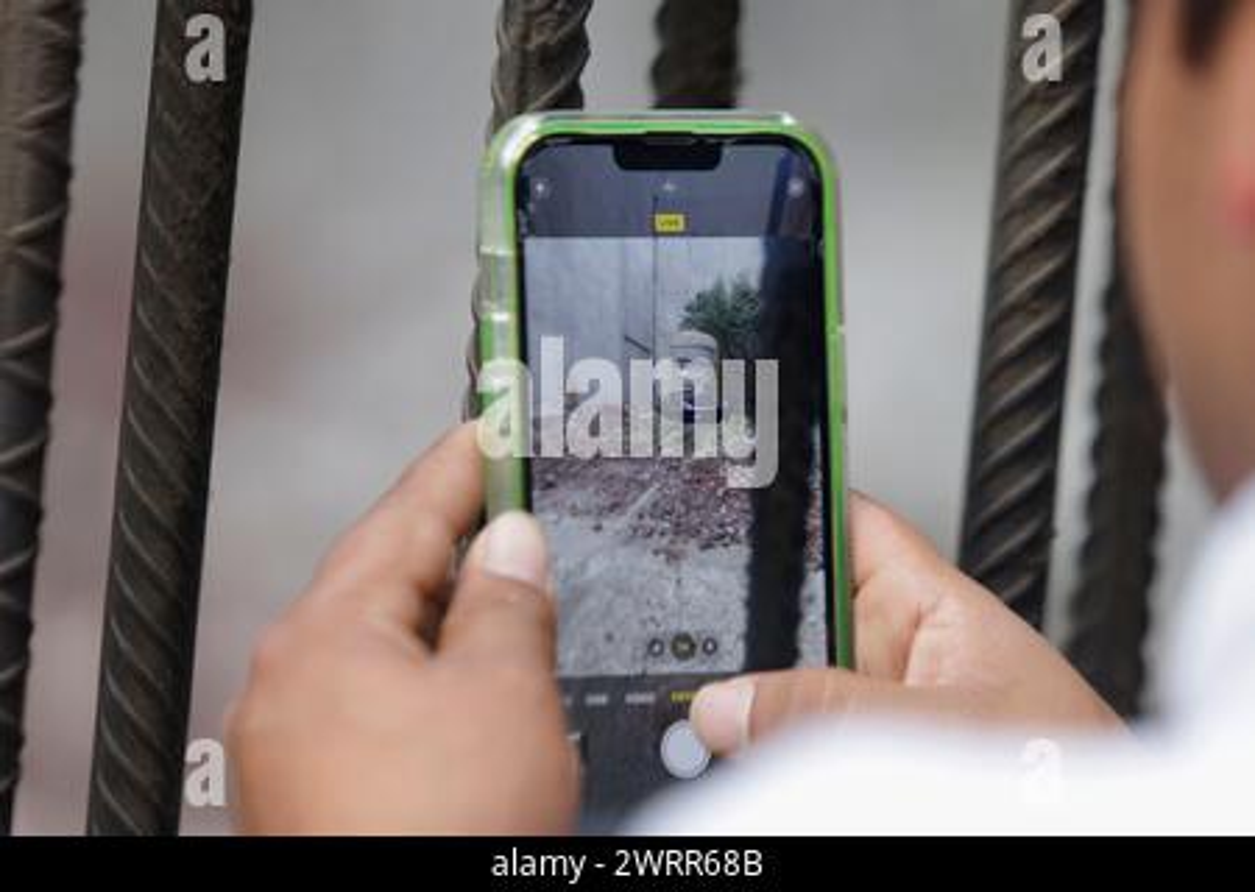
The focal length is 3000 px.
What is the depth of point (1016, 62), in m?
0.733
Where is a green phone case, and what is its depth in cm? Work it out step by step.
Position in the image: (508, 296)
Edges: (503, 129), (849, 664)
Span in pixels = √((849 − 503)² + (664 − 129)²) = 637 px
Actual span ≈ 13.5 cm
Distance = focal length × actual span ÷ span in pixels = 3000 × 13.5 ÷ 637 = 63.6 cm
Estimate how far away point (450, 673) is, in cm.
54.0
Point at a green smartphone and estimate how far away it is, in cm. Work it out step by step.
Position in the image: (667, 413)
Edges: (651, 118), (684, 776)
Span in pixels = √((684 − 651)² + (776 − 118)²) = 659 px
Actual span ≈ 14.1 cm
Distance = focal length × actual span ÷ span in pixels = 3000 × 14.1 ÷ 659 = 64.2 cm
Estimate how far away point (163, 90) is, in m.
0.725
